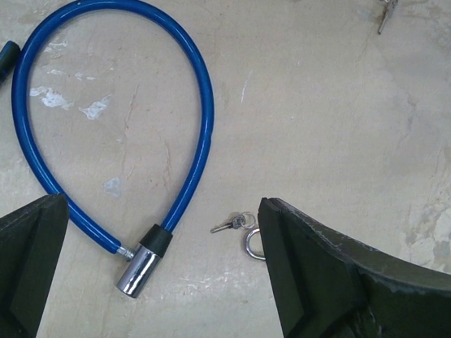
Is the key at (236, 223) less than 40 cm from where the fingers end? yes
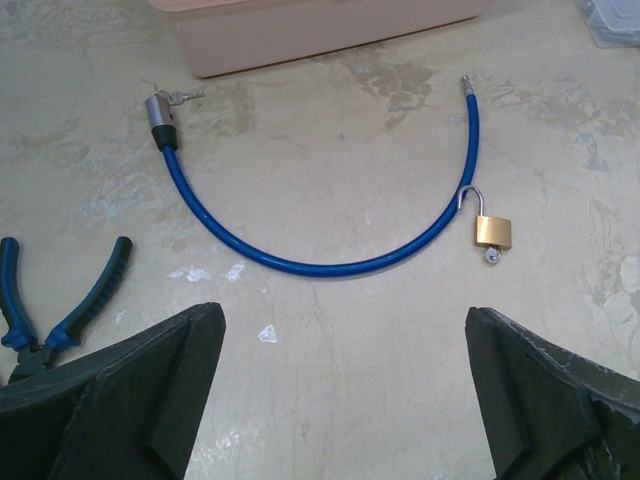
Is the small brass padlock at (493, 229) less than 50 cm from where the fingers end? yes
